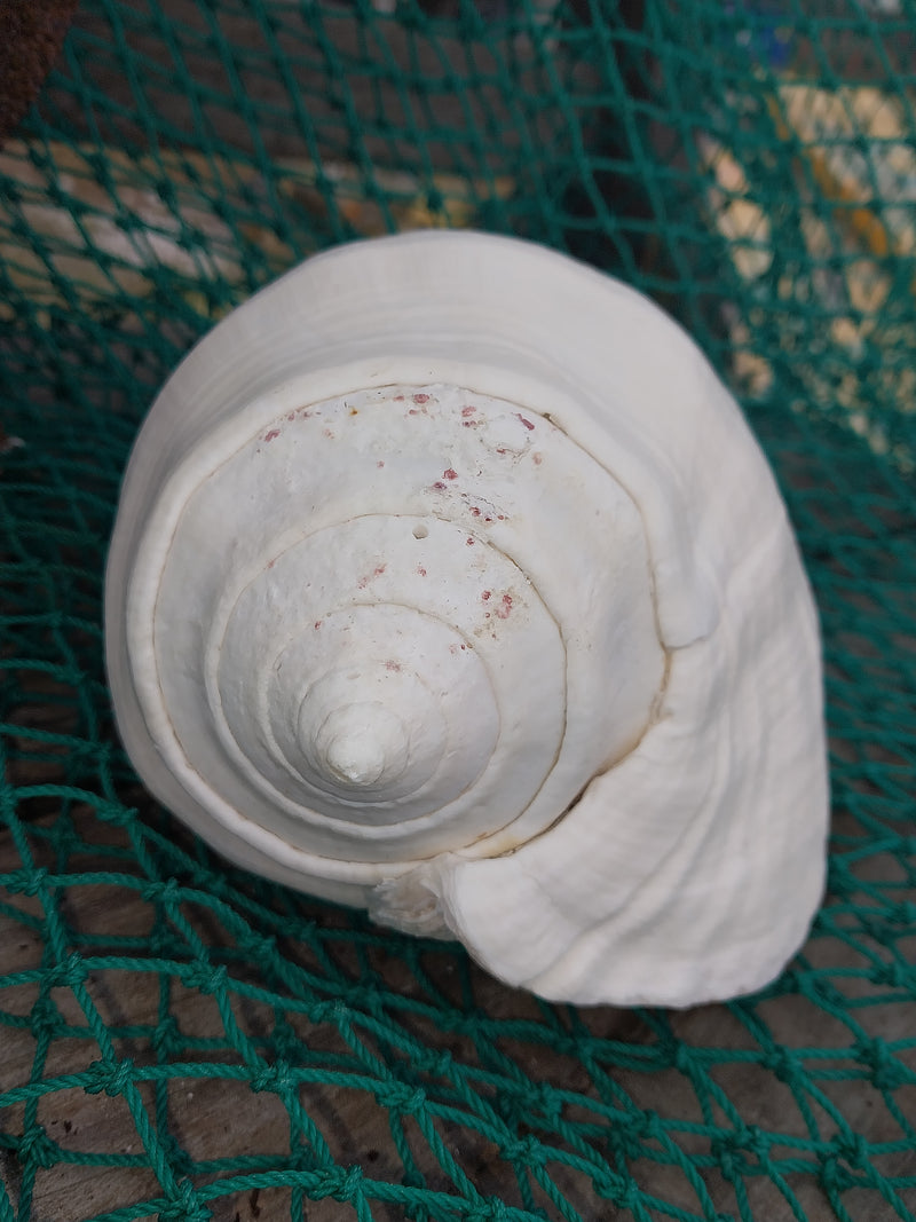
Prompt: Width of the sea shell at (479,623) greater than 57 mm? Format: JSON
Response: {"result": true}

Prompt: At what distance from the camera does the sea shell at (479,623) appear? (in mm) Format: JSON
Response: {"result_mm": 225}

